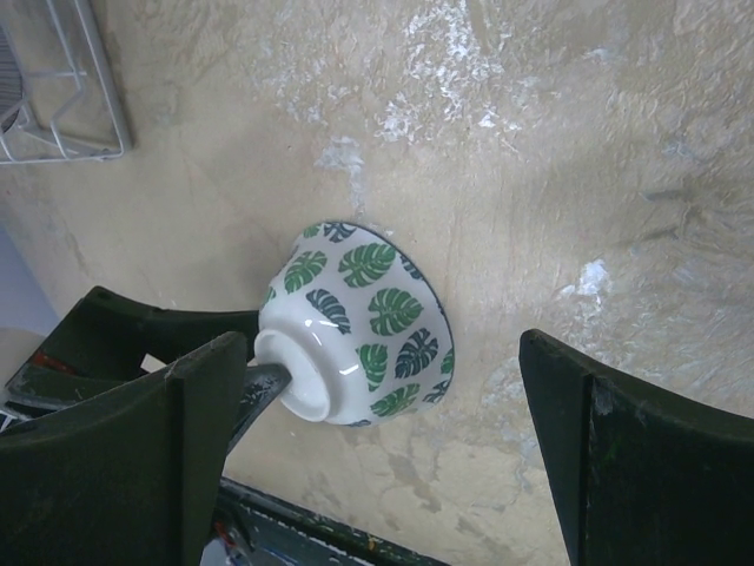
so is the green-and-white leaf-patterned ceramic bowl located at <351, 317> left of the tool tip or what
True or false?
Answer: True
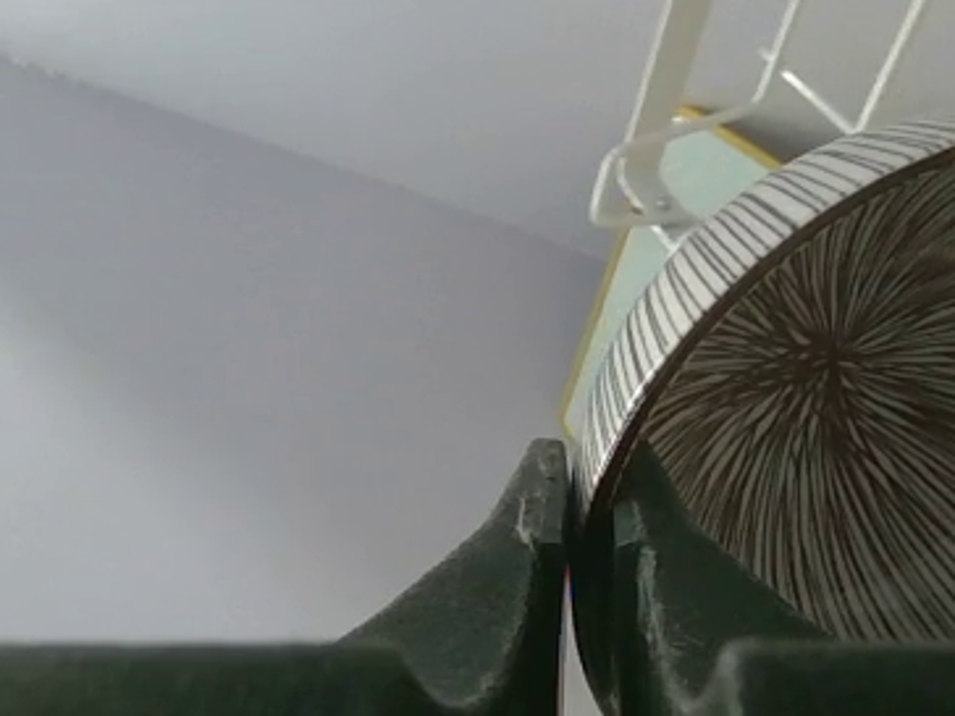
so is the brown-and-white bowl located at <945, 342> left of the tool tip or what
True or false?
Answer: False
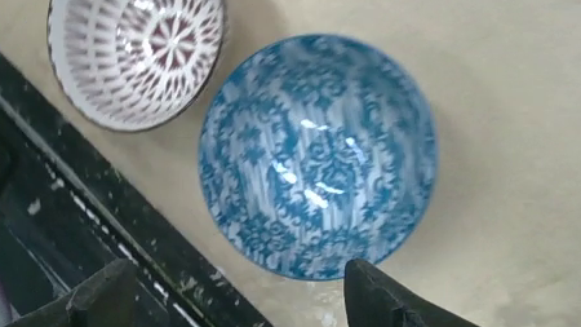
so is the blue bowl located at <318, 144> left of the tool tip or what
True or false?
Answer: False
